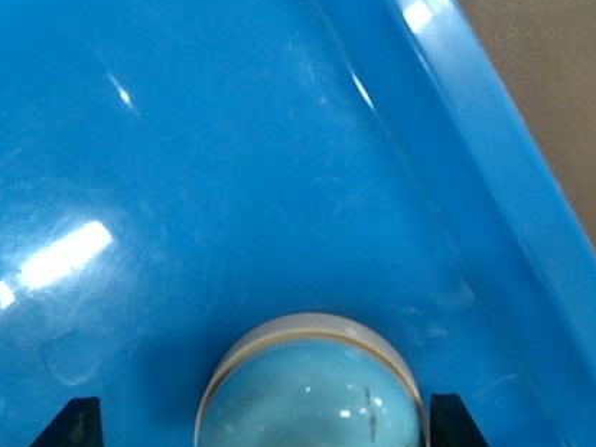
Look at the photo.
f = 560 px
distance the blue bell located at x=315, y=430 and point x=563, y=316
[A] 33mm
[B] 18mm
[C] 122mm
[D] 64mm
[D] 64mm

how far away is the blue bell located at x=315, y=430 from the camera in this shot
[A] 258mm
[B] 131mm
[C] 184mm
[B] 131mm

Quick sanity check: point x=23, y=306 more than 70mm out from the camera?
[A] No
[B] Yes
[B] Yes

How far away from the viewer does point x=26, y=398 sit?
[A] 425mm
[B] 269mm
[C] 171mm
[C] 171mm

What's the camera depth reading for point x=156, y=284?
[A] 165mm
[B] 117mm
[A] 165mm

Camera-wise, point x=563, y=316 or point x=175, y=401, which is closer?
[A] point x=175, y=401
[B] point x=563, y=316
[B] point x=563, y=316

